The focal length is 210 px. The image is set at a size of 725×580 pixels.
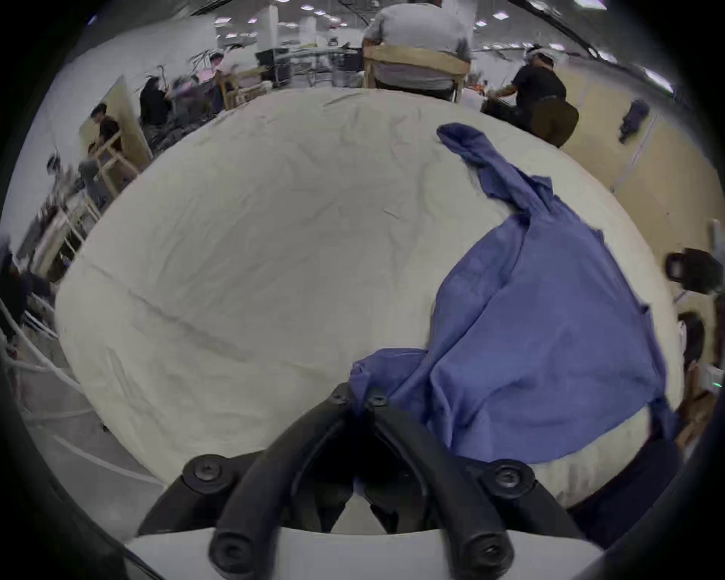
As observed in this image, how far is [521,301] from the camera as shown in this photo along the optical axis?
5.45 inches

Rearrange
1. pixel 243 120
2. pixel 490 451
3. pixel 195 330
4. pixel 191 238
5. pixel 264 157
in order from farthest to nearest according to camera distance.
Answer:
pixel 243 120, pixel 264 157, pixel 191 238, pixel 195 330, pixel 490 451

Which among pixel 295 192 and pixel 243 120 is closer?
pixel 295 192

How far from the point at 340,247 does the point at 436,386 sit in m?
0.124

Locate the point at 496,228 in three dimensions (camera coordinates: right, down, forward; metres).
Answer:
(0.138, -0.065, 0.188)

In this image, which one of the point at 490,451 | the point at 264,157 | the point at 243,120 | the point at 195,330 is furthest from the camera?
the point at 243,120

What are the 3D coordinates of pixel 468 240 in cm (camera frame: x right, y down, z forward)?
(9.9, -4.7, 18.2)

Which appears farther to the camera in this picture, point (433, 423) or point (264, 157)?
point (264, 157)

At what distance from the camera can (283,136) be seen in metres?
0.297

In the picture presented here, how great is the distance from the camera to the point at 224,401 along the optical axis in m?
0.107

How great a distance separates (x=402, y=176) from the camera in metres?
0.230

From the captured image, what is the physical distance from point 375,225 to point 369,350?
4.30 inches

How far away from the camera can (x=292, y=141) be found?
0.923ft

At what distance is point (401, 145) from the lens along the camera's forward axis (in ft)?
0.918

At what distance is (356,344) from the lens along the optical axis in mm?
132

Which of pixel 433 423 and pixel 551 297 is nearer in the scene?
pixel 433 423

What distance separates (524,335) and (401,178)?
207 millimetres

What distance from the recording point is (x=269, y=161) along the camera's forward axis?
0.246 meters

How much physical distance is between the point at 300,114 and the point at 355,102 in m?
0.181

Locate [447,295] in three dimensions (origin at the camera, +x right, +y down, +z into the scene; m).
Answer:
(0.061, 0.003, 0.147)

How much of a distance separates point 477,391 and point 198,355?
18.9 cm

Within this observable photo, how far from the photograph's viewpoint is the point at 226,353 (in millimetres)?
123

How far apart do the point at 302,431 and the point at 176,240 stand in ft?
0.764
